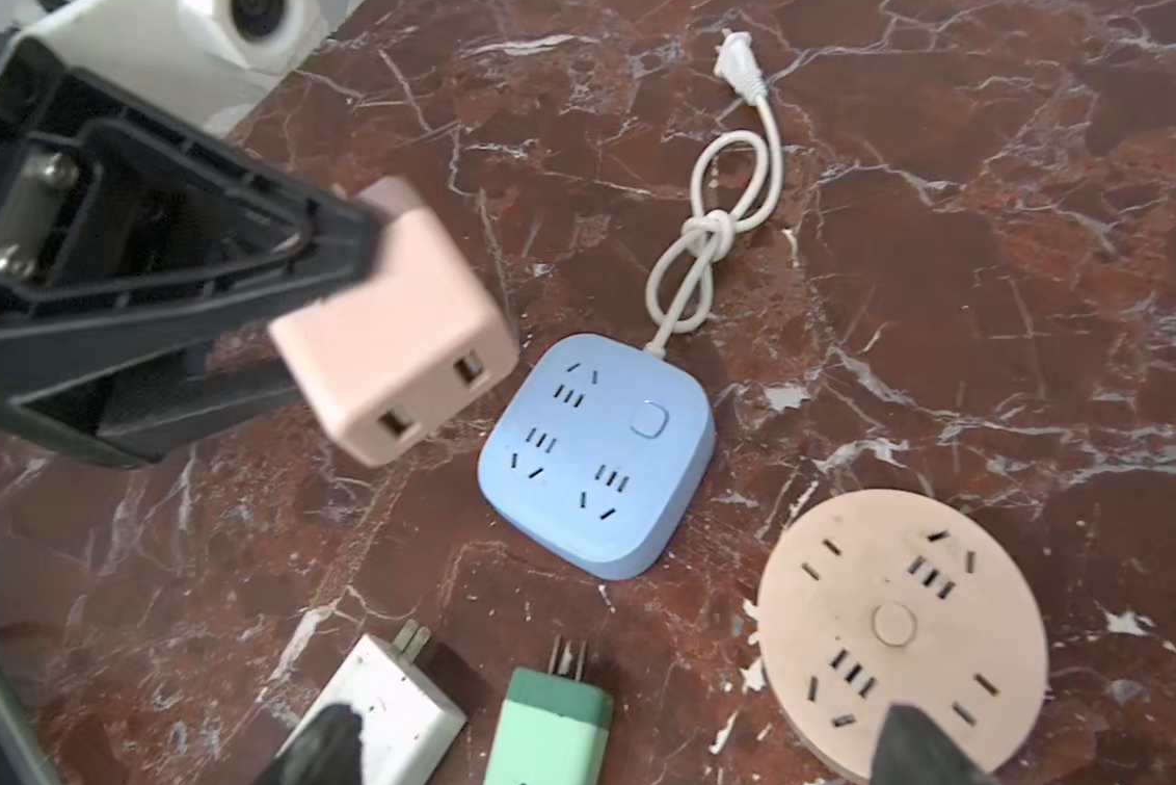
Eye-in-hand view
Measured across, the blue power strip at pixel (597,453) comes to 4 inches.
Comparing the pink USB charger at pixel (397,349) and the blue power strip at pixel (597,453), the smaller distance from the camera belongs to the pink USB charger.
